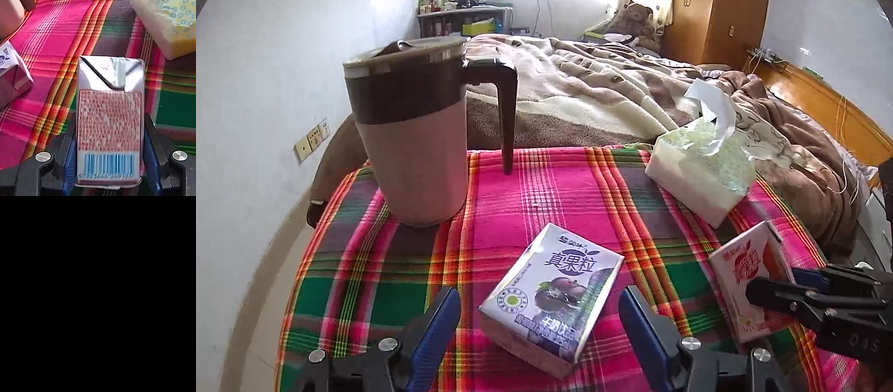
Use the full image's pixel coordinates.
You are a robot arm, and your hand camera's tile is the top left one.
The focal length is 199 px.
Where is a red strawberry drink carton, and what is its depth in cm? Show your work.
Pixel: (109, 120)
Opposite edges: (76, 121), (143, 122)
Apparent size = sqrt((143 - 76)^2 + (122 - 121)^2) = 67 px
Actual size: about 3.3 cm
Distance from the camera = focal length * actual size / apparent size = 199 * 3.3 / 67 = 9.8 cm
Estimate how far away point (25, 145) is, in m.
0.161
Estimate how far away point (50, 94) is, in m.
0.189
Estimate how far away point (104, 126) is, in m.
0.094
